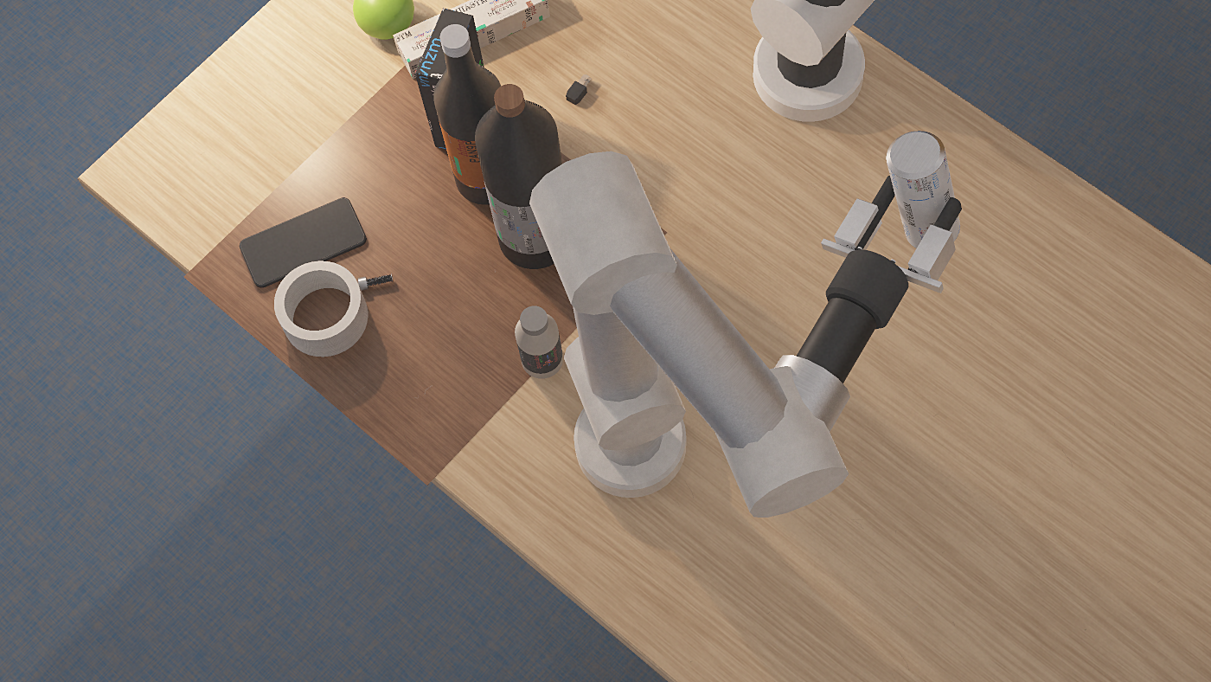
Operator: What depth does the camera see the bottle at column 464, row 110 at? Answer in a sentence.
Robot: The camera sees the bottle at column 464, row 110 at a depth of 189 centimeters.
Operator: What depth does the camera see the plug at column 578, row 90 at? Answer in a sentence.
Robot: The camera sees the plug at column 578, row 90 at a depth of 212 centimeters.
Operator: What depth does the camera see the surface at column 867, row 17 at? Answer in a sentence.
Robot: The camera sees the surface at column 867, row 17 at a depth of 305 centimeters.
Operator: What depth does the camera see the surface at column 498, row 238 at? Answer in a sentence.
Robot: The camera sees the surface at column 498, row 238 at a depth of 202 centimeters.
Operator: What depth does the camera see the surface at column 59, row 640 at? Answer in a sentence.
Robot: The camera sees the surface at column 59, row 640 at a depth of 267 centimeters.
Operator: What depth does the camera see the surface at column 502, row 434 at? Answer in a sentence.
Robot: The camera sees the surface at column 502, row 434 at a depth of 196 centimeters.
